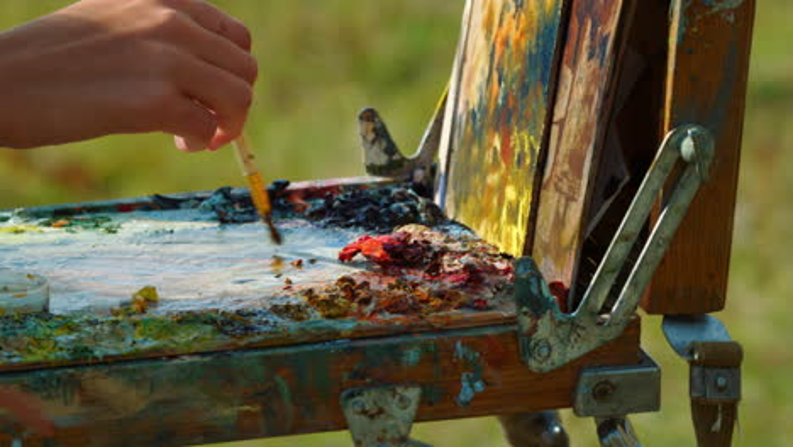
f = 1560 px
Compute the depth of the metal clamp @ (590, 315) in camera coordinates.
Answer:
781 millimetres
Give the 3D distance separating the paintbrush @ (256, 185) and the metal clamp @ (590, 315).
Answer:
207 millimetres
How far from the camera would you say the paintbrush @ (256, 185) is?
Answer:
870 millimetres
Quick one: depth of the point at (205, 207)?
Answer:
1020 millimetres
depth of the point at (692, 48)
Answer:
773 millimetres
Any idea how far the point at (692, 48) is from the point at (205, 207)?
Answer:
374 millimetres
